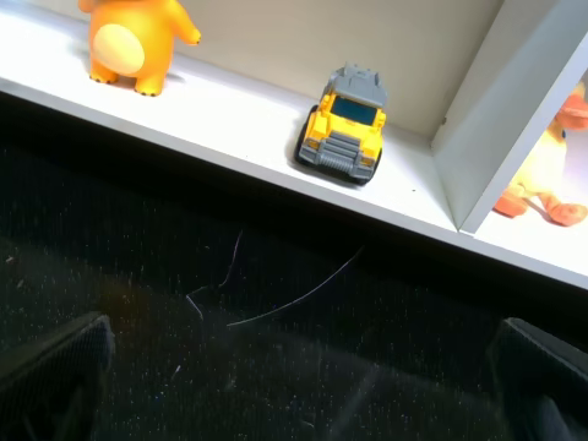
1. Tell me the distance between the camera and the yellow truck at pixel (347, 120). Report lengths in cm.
From the lens, the yellow truck at pixel (347, 120) is about 29.4 cm away.
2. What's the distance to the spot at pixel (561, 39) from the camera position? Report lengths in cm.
The camera sees the spot at pixel (561, 39) at a depth of 25.3 cm.
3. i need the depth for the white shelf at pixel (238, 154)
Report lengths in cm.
The distance from the camera to the white shelf at pixel (238, 154) is 30.5 cm.
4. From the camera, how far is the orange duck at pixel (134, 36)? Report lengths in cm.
Looking through the camera, the orange duck at pixel (134, 36) is about 30.5 cm away.
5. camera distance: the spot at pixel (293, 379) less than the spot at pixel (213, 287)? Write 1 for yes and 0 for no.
1
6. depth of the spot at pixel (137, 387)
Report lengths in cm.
Looking through the camera, the spot at pixel (137, 387) is about 22.9 cm away.
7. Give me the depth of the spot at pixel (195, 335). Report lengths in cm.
The camera sees the spot at pixel (195, 335) at a depth of 27.0 cm.
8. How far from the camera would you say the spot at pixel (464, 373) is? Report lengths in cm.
Seen from the camera, the spot at pixel (464, 373) lies at a depth of 31.6 cm.
